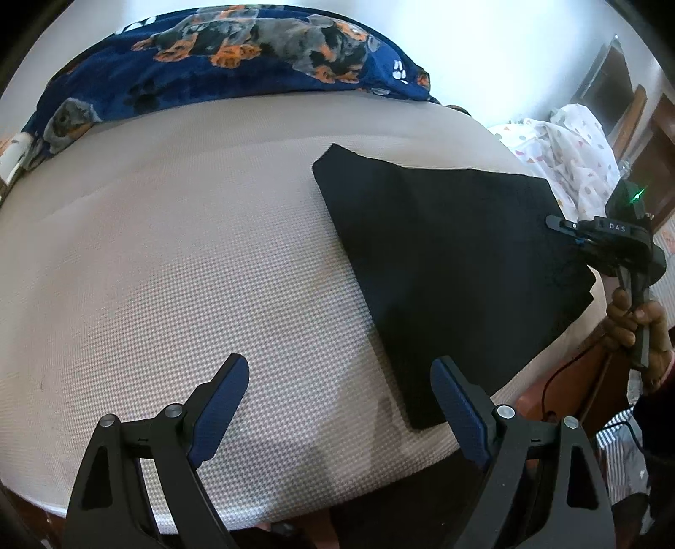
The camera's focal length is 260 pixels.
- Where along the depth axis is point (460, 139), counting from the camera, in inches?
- 16.8 in
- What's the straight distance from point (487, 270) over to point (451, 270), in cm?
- 3.6 cm
